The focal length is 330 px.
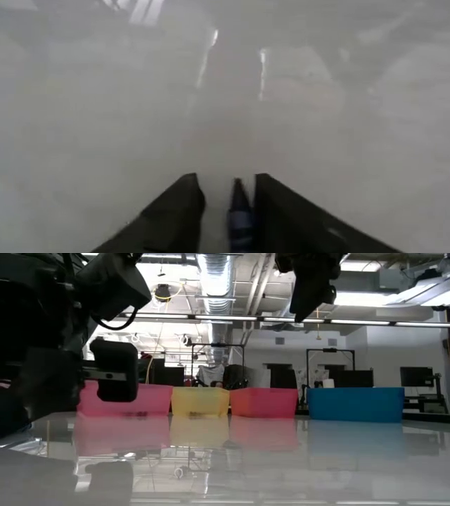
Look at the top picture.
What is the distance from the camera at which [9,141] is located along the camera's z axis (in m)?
0.105

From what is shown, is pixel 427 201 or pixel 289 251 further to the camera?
pixel 427 201

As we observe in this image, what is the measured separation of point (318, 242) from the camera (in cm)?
6.4

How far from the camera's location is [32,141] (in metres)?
0.106

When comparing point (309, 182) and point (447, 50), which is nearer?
point (309, 182)

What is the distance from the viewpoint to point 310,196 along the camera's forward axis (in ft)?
0.375

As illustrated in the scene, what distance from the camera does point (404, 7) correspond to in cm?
16.6

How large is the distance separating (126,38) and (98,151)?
0.050m

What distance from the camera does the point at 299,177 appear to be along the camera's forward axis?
11.7 centimetres

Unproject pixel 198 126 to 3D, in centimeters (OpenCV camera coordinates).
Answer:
(-1.0, 0.0, 11.9)

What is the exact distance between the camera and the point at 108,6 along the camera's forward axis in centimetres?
13.7

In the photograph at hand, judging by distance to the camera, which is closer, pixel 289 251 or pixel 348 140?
pixel 289 251

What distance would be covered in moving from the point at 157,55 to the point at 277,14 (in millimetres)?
59

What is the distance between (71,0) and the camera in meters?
0.136

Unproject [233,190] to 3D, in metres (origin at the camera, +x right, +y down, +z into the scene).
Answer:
(0.002, 0.021, 0.106)

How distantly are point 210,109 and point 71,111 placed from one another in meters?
0.050

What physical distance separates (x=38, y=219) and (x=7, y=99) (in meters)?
0.046

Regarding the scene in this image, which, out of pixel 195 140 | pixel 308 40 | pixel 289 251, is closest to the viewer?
pixel 289 251

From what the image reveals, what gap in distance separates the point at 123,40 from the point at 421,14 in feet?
0.460

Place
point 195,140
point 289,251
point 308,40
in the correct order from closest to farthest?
point 289,251
point 195,140
point 308,40

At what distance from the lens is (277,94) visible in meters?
0.132

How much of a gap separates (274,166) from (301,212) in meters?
0.039

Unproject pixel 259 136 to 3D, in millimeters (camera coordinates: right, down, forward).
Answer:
(12, 4, 122)
